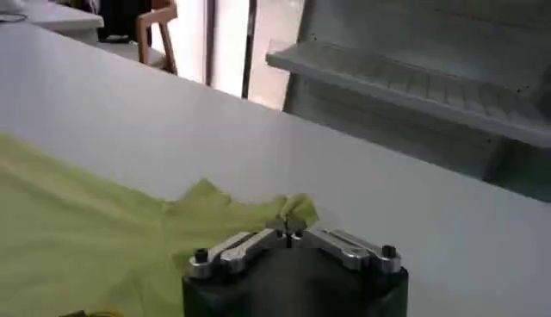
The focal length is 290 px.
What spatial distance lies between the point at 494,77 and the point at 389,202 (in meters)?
1.054

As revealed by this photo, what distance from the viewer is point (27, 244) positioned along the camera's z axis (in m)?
0.199

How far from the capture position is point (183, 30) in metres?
1.848

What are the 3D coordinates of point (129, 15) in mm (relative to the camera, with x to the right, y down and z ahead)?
(-844, -839, 1595)

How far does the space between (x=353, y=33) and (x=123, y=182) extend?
1157mm

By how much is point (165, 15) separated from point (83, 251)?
1528 millimetres

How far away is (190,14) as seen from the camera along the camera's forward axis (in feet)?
5.822

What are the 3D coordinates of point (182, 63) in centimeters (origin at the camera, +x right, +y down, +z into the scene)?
(-66.1, -69.2, 195.7)

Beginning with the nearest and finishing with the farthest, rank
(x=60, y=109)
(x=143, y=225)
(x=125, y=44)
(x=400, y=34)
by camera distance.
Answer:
(x=143, y=225), (x=60, y=109), (x=400, y=34), (x=125, y=44)

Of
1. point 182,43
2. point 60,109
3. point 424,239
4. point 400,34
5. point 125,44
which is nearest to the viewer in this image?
point 424,239

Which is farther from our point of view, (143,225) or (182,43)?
(182,43)

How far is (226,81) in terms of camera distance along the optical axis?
6.002ft

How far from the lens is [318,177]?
1.053 feet

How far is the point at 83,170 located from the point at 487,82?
4.188 ft

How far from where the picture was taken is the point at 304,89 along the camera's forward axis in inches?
53.09

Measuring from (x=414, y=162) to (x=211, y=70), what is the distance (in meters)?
1.709

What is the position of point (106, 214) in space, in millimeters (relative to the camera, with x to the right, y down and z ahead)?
(-141, 41, 232)

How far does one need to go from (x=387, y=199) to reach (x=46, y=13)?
0.962 m

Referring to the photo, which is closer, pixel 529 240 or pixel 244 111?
pixel 529 240

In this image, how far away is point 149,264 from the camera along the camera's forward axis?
0.660ft

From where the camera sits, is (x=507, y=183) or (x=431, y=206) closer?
(x=431, y=206)

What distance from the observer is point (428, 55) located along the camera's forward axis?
1093mm

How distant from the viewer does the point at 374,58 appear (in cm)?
112.8
